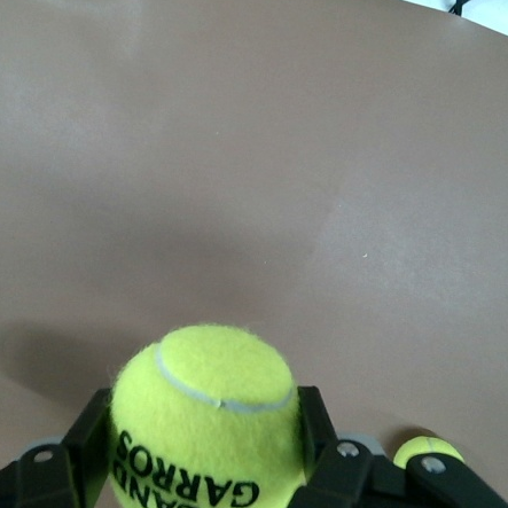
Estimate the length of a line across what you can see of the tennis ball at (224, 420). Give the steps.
Physical size ≈ 5.5 cm
Opposite edges: (111, 420), (298, 420)
Apparent size = 298 - 111 = 187 px
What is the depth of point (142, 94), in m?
0.510
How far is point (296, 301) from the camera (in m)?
0.485
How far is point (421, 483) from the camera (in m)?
0.098
